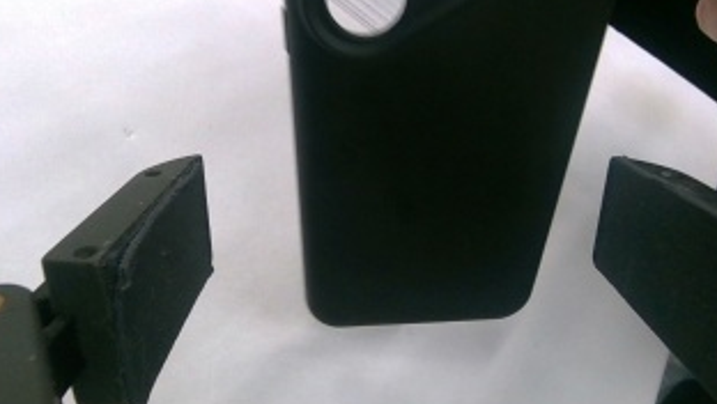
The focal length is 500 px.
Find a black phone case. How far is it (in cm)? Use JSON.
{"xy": [442, 102], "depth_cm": 12.1}
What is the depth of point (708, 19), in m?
0.162
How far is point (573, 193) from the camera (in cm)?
29.1
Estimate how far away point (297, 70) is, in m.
0.115
